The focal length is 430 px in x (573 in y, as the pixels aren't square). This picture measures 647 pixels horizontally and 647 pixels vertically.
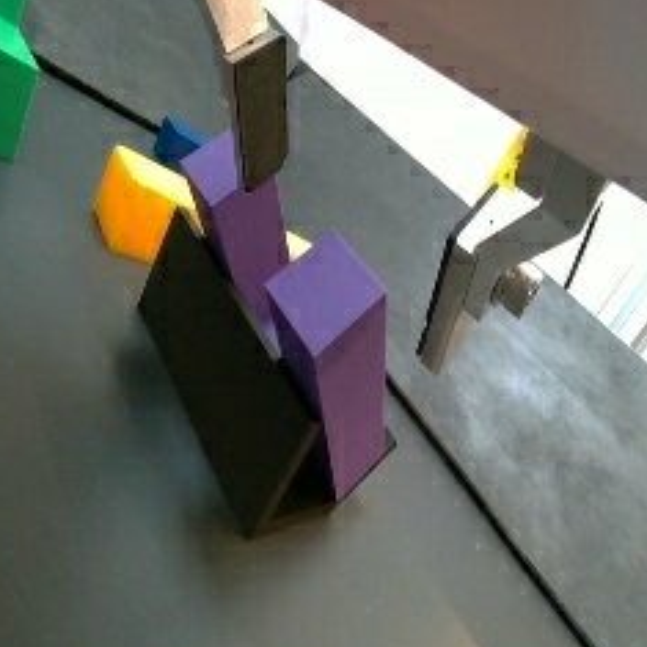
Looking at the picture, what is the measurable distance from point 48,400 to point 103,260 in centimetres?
10.1

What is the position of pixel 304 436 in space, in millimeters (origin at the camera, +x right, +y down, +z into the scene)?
(-7, 31, 158)

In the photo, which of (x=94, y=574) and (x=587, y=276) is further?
(x=587, y=276)

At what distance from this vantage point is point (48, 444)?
0.143m

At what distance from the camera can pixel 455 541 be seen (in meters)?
0.282

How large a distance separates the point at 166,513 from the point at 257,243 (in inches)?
3.65

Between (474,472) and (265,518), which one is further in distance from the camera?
(474,472)

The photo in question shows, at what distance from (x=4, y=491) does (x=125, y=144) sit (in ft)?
1.074

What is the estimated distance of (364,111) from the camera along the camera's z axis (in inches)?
26.19

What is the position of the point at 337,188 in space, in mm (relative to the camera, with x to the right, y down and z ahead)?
(17, -123, 528)

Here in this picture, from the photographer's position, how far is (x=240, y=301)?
0.187 meters

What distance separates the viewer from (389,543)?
0.231 metres

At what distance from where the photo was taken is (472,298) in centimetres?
10.6

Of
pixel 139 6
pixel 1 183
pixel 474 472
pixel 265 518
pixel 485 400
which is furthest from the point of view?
pixel 139 6

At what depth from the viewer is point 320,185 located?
0.533 metres

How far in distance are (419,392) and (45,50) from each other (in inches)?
16.06

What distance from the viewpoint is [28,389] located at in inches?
6.00

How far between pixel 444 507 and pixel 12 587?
0.857 feet

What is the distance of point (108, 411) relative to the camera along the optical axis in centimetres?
16.9

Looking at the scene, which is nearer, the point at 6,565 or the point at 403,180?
the point at 6,565

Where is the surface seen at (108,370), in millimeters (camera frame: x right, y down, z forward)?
(-94, 15, 185)

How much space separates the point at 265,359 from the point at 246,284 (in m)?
0.041

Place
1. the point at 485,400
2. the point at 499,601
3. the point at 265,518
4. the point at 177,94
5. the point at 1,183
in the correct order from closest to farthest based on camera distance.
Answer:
the point at 265,518 → the point at 1,183 → the point at 499,601 → the point at 485,400 → the point at 177,94
